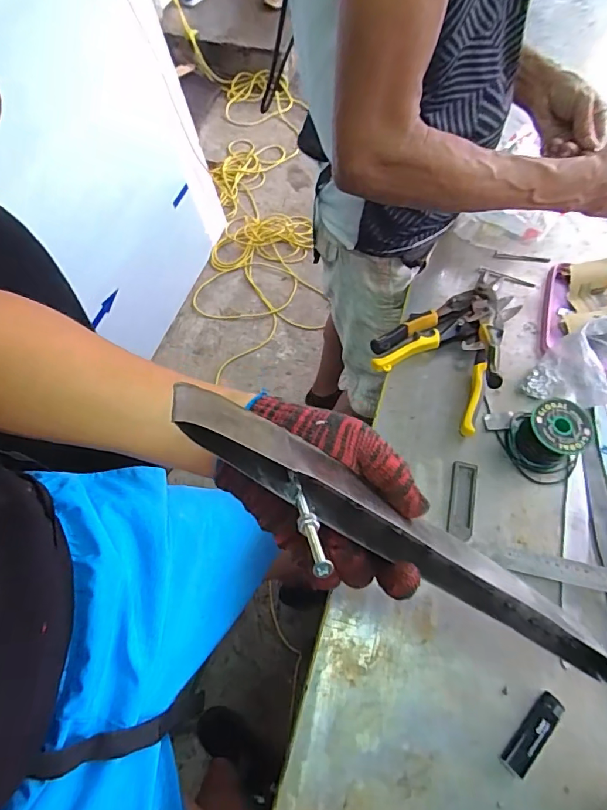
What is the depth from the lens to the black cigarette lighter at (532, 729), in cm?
43.8
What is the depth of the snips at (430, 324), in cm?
64.7
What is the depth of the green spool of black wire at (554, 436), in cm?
55.3
